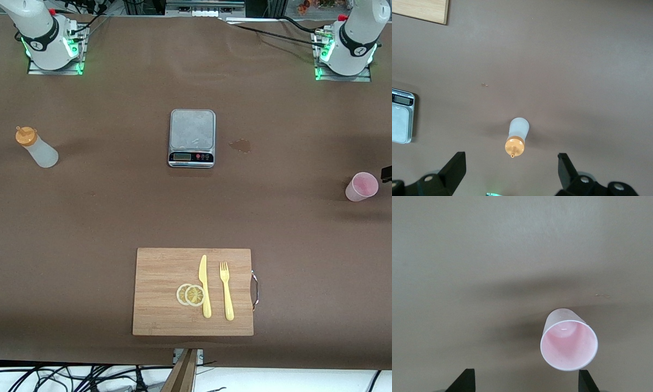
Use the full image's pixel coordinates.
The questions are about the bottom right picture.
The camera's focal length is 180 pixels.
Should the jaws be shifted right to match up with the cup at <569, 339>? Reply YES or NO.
YES
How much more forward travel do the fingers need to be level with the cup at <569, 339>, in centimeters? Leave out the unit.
14.4
